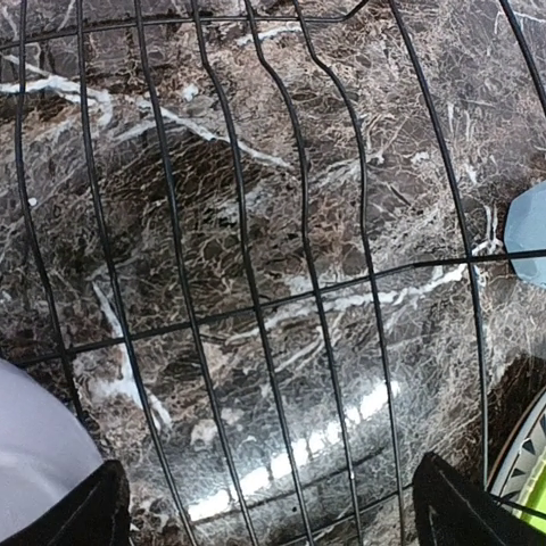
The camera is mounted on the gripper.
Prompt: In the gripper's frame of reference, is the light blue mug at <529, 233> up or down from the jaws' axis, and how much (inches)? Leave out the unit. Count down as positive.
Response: -1.1

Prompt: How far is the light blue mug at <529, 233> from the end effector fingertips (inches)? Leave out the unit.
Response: 8.4

